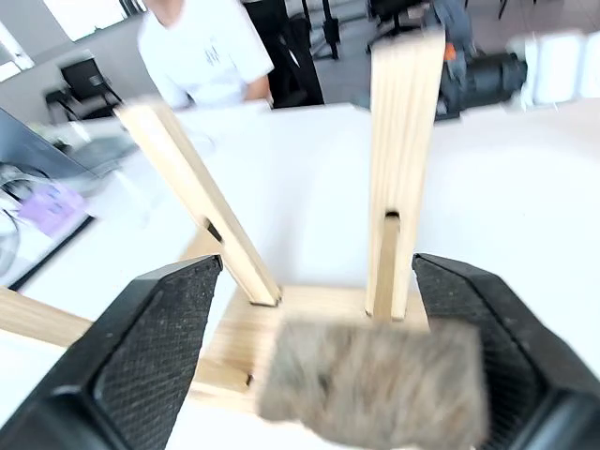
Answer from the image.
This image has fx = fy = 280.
The surface at [109, 245] — depth? Roughly is fine. 54cm
nearer the camera? the surface at [581, 262] or the surface at [431, 316] the surface at [431, 316]
The surface at [106, 211] — depth? Roughly is fine. 64cm
Distance from camera: which is greater, the surface at [170, 308] or the surface at [544, 264]? the surface at [544, 264]
What's the distance from my viewpoint to the surface at [529, 46]? Roughly is fine. 24cm
Could you work out the distance between the surface at [581, 262] and the surface at [431, 316]? Roughly is fine. 31cm
